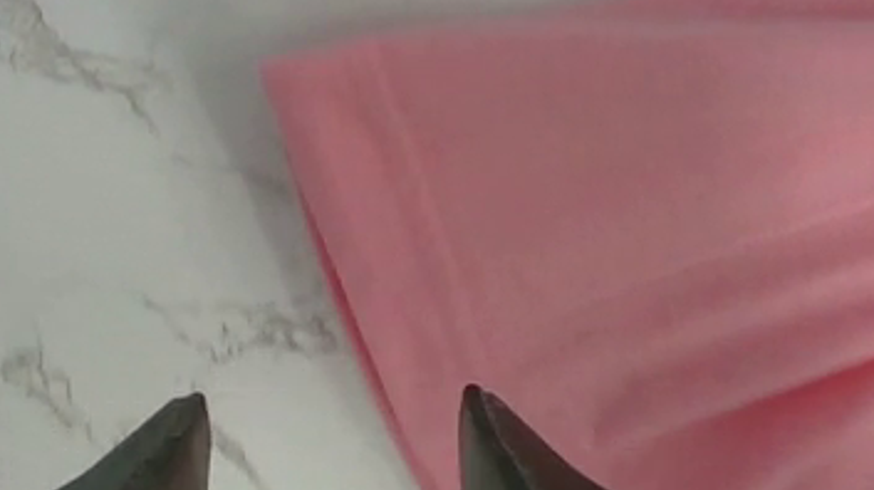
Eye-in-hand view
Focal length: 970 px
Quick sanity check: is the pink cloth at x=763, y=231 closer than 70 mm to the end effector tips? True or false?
false
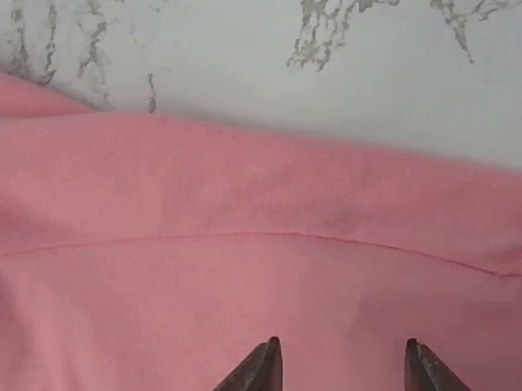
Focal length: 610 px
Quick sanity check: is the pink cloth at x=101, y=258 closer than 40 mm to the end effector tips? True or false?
false
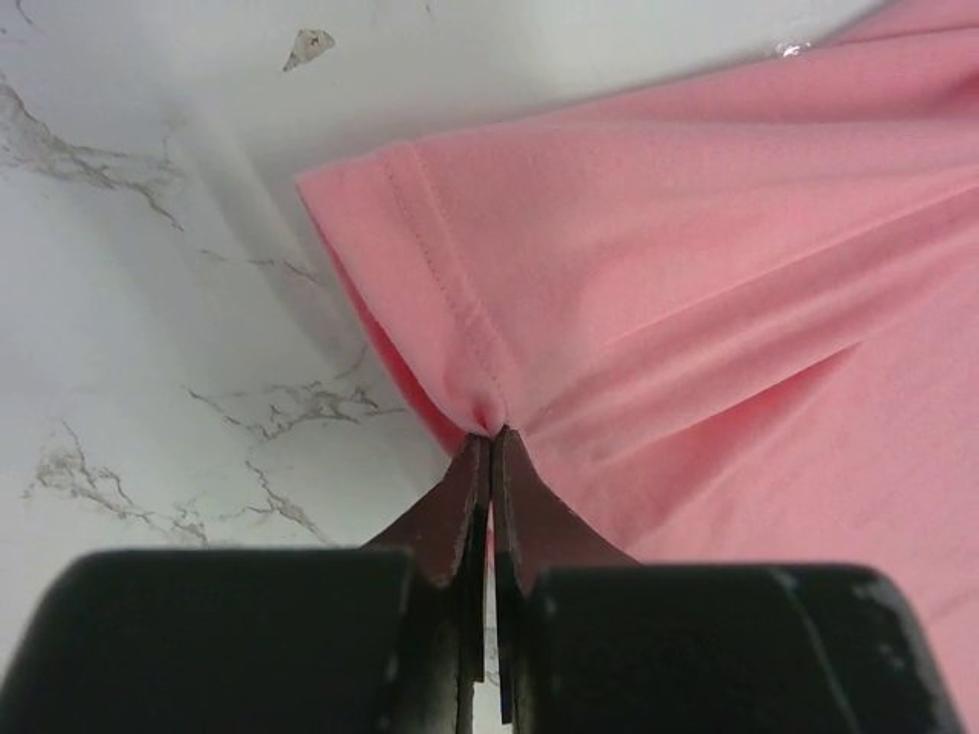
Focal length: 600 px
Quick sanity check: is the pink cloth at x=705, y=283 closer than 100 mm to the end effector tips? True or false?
true
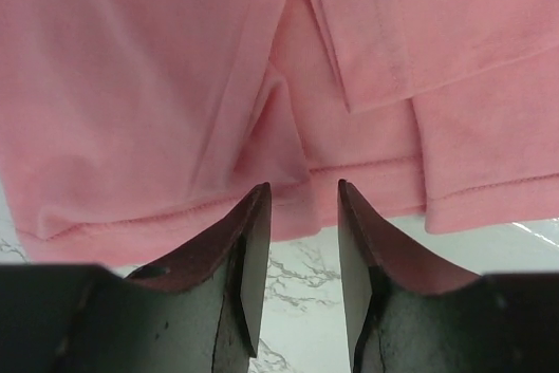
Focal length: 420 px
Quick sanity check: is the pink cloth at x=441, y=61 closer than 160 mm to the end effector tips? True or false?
true
